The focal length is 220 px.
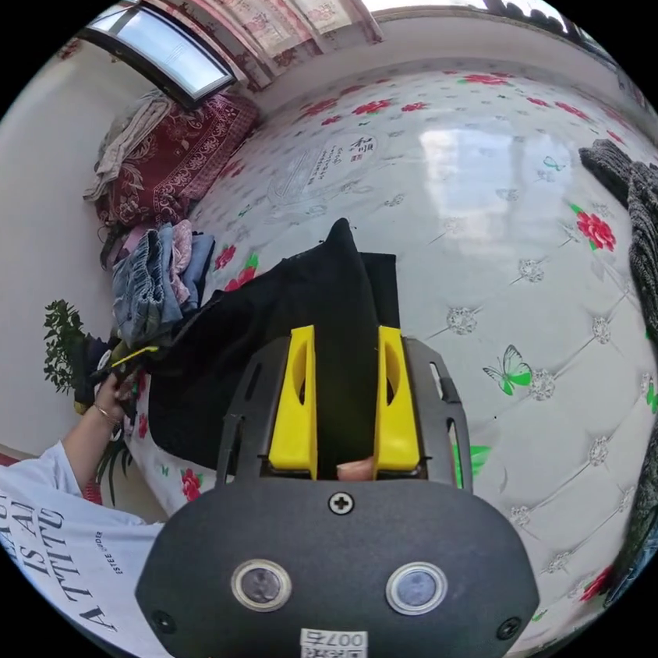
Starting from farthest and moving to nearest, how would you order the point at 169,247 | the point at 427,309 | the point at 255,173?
the point at 255,173 > the point at 169,247 > the point at 427,309

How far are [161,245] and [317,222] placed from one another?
385mm

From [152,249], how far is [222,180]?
0.682 metres

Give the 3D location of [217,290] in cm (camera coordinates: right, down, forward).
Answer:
(-25.6, -8.9, 46.6)

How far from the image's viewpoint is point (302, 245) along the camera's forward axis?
0.389 metres

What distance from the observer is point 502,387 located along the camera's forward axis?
18.1 cm

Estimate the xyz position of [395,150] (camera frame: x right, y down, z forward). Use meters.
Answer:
(0.145, -0.397, 0.379)

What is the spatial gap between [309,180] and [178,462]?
730 millimetres

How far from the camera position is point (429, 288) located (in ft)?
0.834

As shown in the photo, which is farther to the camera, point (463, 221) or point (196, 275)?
point (196, 275)

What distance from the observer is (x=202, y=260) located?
1.712ft

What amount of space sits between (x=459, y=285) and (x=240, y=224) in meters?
0.572

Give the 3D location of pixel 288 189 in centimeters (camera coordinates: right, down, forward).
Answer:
(-10.8, -36.5, 50.4)

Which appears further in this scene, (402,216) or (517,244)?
(402,216)

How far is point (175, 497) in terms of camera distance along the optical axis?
34.0cm

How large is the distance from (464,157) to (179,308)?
70.5cm

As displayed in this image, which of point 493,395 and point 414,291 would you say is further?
point 414,291

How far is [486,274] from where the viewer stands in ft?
0.737

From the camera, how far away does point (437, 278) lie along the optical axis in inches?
9.95

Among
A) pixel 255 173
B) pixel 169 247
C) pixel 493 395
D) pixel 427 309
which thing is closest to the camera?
pixel 493 395

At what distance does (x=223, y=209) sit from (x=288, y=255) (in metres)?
0.510

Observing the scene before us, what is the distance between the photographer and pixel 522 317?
0.622ft

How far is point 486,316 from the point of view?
21.1cm
